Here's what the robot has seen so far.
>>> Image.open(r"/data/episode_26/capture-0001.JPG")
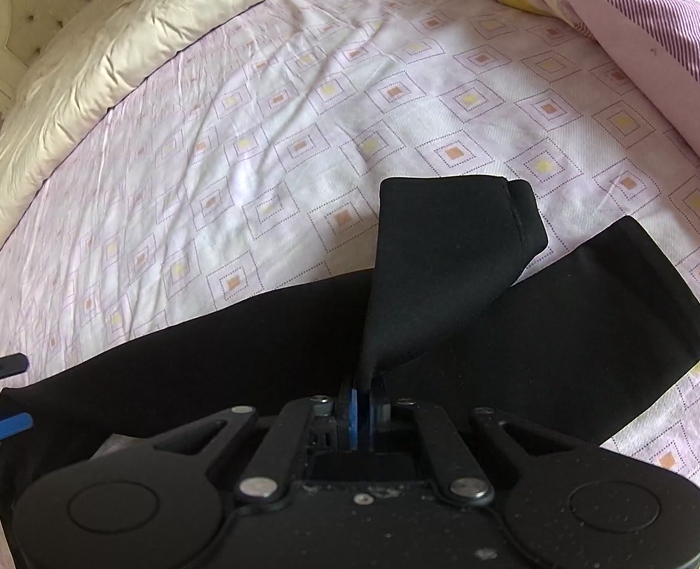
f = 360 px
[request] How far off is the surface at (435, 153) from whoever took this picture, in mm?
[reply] 232 mm
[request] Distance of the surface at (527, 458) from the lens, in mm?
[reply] 59 mm
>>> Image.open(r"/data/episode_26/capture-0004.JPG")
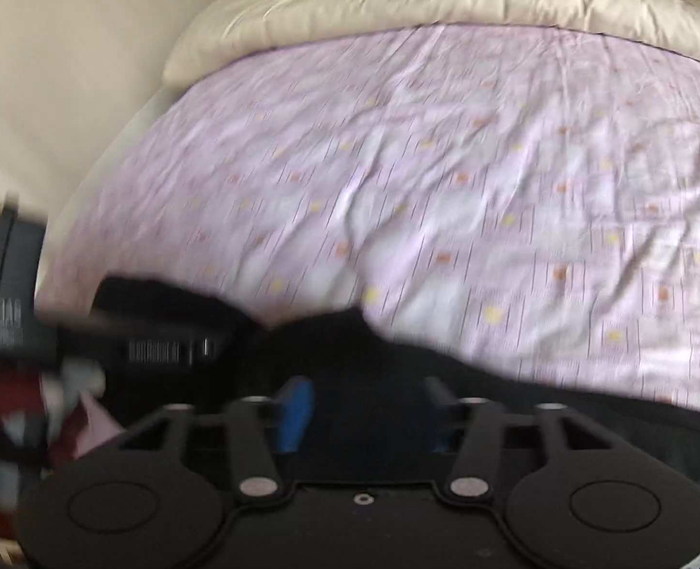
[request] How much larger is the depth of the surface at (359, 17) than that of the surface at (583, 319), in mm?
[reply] 292 mm
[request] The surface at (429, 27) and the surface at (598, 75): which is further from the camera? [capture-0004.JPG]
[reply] the surface at (429, 27)
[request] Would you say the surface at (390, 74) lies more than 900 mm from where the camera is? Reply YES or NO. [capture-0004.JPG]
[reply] NO
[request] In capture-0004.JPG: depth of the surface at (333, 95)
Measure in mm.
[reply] 473 mm
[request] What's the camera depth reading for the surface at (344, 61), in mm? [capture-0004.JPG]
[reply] 529 mm
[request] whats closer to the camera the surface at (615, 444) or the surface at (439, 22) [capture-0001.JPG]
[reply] the surface at (615, 444)
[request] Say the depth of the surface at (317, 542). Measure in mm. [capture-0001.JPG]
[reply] 43 mm
